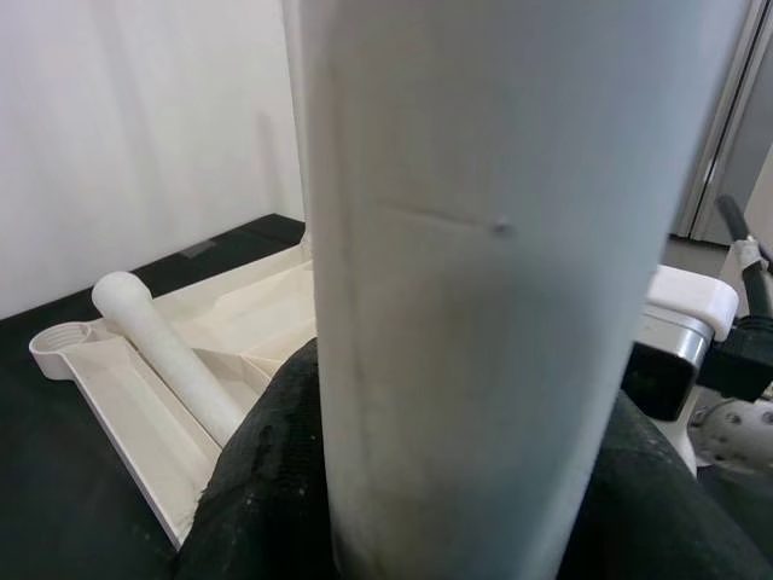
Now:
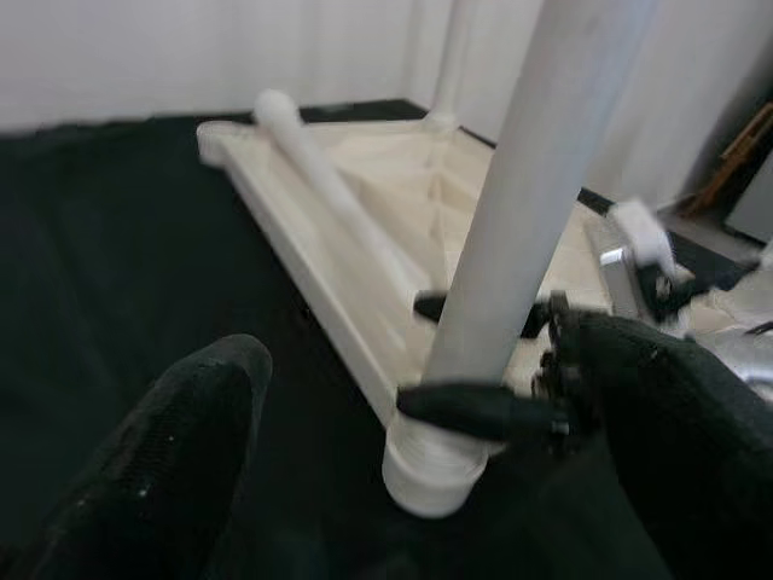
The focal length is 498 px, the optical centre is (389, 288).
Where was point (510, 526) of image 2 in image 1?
out of view
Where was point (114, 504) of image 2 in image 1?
on the gripper
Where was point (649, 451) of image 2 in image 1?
on the gripper
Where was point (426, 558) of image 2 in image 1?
out of view
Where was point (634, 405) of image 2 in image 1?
on the gripper
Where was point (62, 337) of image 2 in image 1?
out of view
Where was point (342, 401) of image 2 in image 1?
out of view
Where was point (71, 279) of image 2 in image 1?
out of view
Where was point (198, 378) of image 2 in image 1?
on the gripper
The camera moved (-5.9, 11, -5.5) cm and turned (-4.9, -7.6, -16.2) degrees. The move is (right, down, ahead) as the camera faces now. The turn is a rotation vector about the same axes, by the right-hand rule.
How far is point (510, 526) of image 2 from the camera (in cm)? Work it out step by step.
Match in image 1: out of view, so can't triangulate
Depth ≈ 29.1 cm
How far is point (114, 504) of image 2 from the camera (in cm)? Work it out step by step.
Match in image 1: it moves with the camera, so can't triangulate
Depth ≈ 5.7 cm
